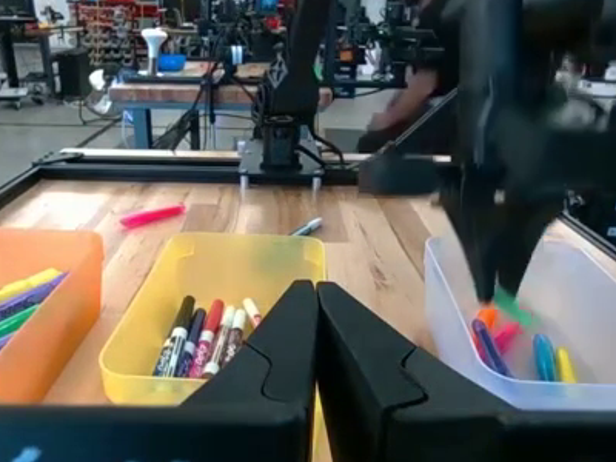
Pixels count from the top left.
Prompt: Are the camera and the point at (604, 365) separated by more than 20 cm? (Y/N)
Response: Y

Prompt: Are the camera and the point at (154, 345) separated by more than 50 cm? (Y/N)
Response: N

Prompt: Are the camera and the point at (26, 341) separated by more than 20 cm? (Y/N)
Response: Y

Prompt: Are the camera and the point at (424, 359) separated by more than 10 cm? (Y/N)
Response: N

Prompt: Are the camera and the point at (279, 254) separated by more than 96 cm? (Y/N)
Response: N

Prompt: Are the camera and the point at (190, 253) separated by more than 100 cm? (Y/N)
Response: N

